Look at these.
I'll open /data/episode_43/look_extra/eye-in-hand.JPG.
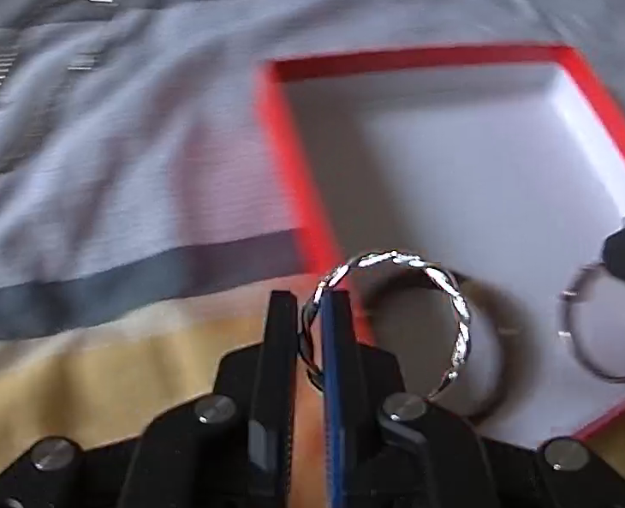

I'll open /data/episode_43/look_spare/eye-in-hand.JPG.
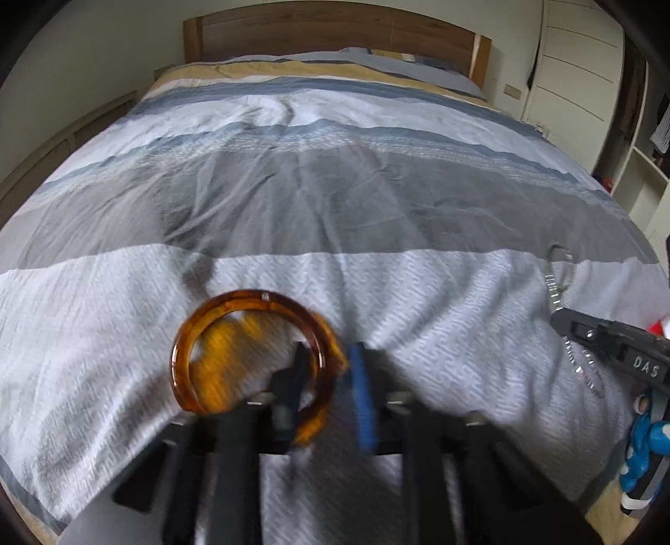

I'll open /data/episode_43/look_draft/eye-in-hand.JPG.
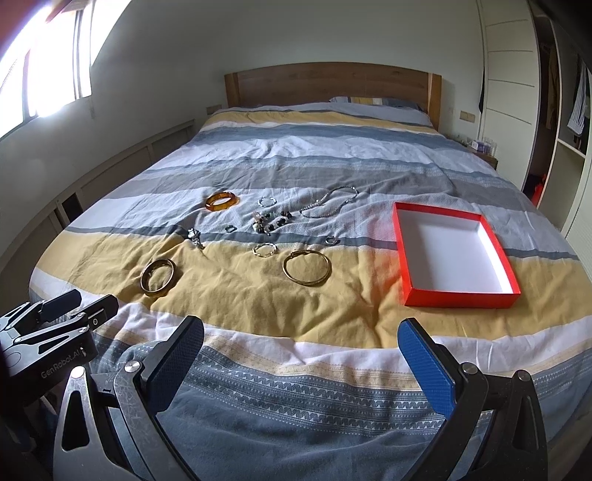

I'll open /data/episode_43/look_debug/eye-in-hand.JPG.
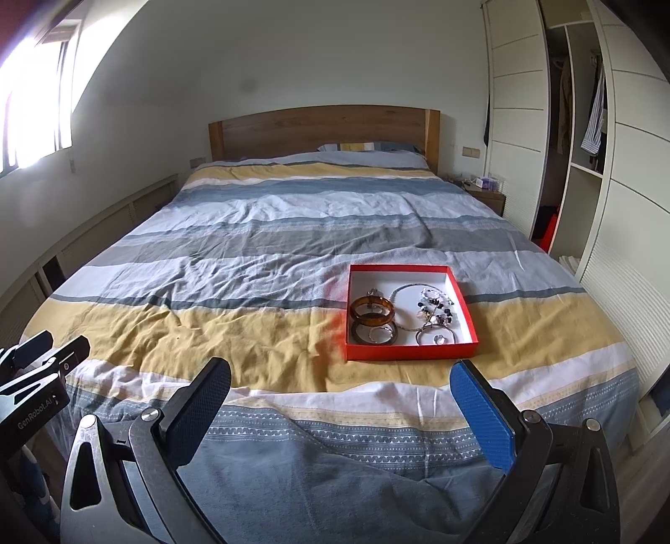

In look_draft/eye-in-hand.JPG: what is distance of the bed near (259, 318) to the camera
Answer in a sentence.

It's 26.5 cm away.

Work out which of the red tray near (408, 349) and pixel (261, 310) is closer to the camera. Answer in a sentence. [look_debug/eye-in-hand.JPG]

The red tray near (408, 349) is the nearer one.

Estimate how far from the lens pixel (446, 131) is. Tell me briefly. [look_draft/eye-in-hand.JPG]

About 154.2 cm from the camera.

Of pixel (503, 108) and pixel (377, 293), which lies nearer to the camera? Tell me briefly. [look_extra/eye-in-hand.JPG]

Pixel (377, 293).

